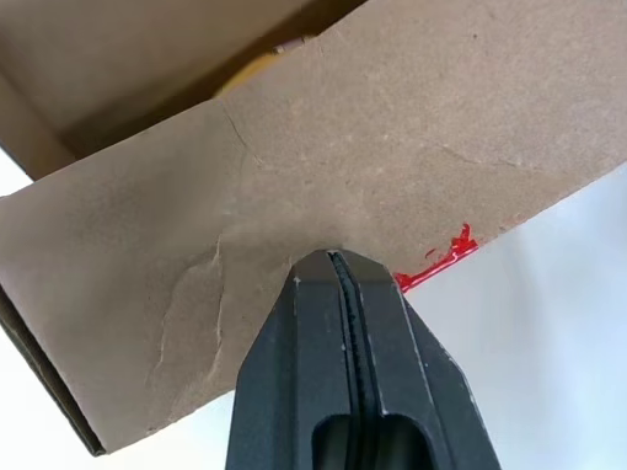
From the viewpoint of this shot, is pixel (387,211) under 22cm away?
A. No
B. Yes
Answer: B.
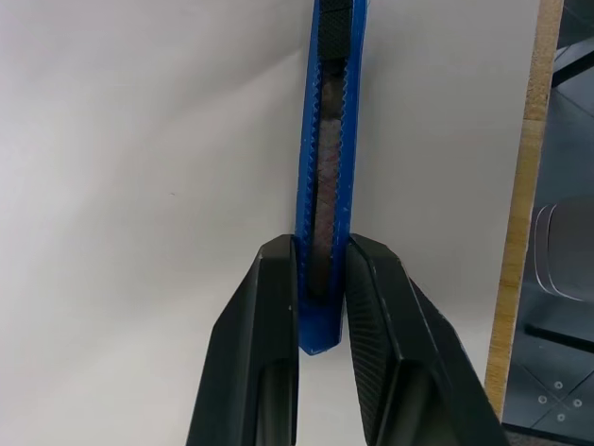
From the viewpoint of this shot, is pixel (252,177) under 24cm away?
A. No
B. Yes
Answer: B.
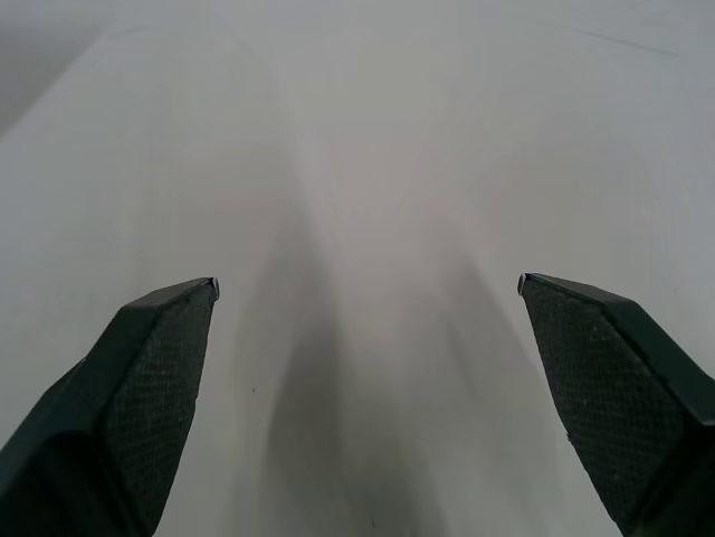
From the viewpoint of this shot, is pixel (486,279) under 9cm away?
A. Yes
B. No
Answer: B.
